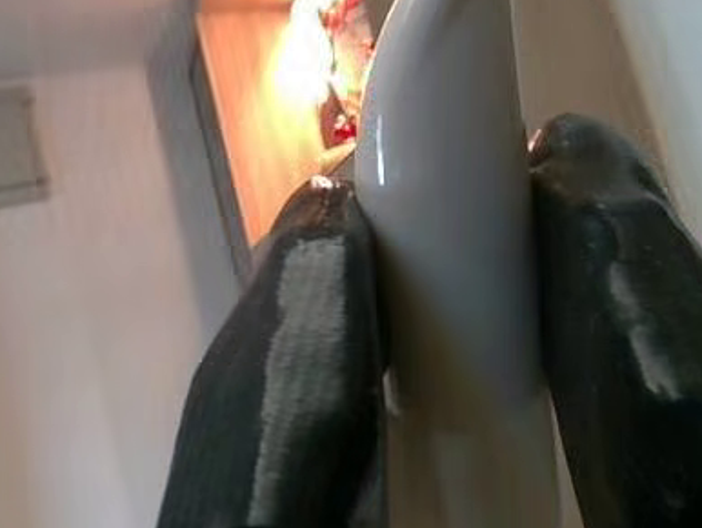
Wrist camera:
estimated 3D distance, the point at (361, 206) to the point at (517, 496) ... 1.6 inches
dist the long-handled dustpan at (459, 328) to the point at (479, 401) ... 0.4 inches
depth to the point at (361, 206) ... 3.2 inches
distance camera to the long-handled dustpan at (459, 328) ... 3.2 inches
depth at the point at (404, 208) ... 3.1 inches
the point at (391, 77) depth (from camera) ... 3.0 inches
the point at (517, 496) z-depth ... 3.6 inches
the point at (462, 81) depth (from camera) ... 3.0 inches
